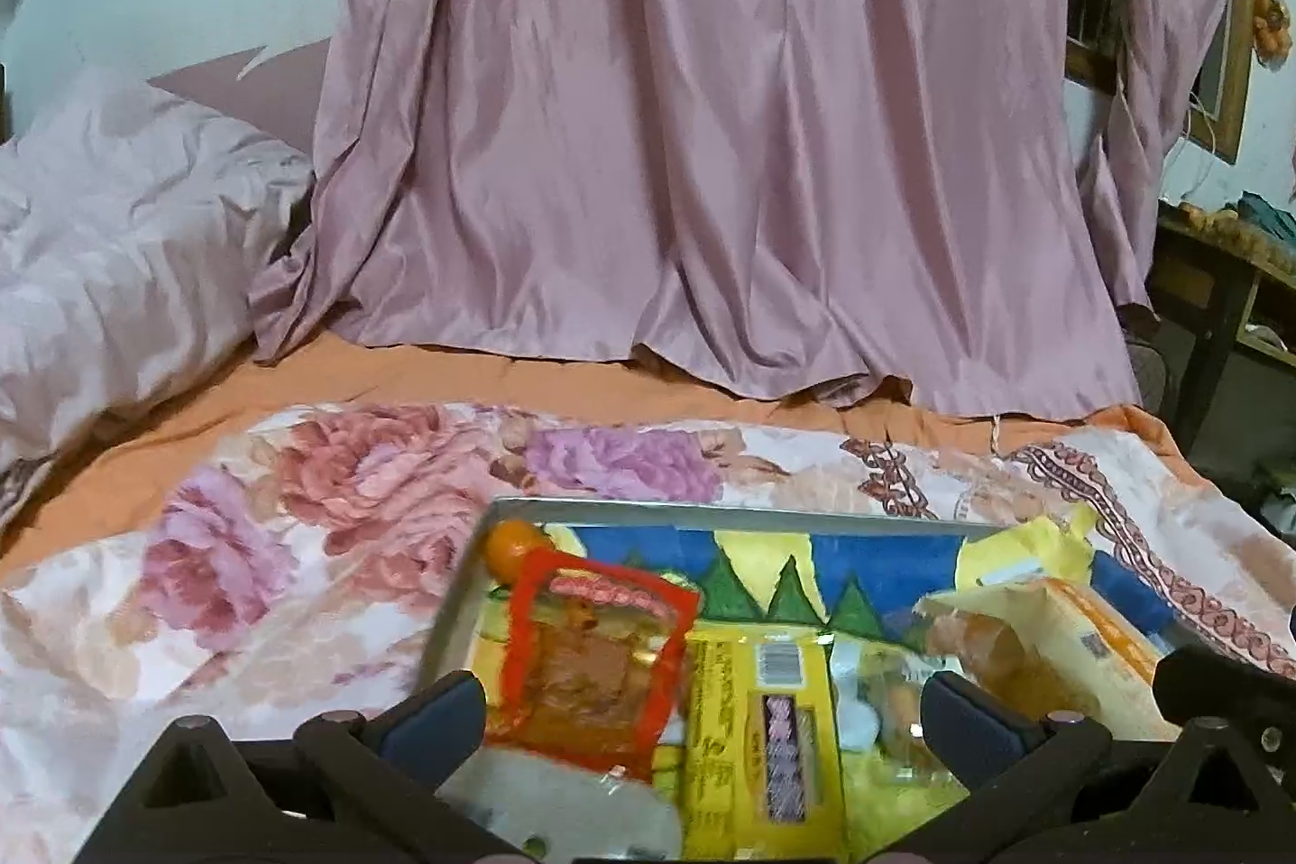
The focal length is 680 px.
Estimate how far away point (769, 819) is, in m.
0.193
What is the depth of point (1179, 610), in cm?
37.3
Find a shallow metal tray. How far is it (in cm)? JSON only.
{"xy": [457, 620], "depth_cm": 26.1}
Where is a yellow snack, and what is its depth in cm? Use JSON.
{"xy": [763, 758], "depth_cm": 21.1}
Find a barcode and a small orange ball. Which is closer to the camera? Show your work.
Barcode: pixel (777, 660), depth ~ 24.7 cm
Small orange ball: pixel (512, 542), depth ~ 31.1 cm
Comparison: 24.7 < 31.1
Answer: barcode
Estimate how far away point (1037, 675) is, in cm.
21.7
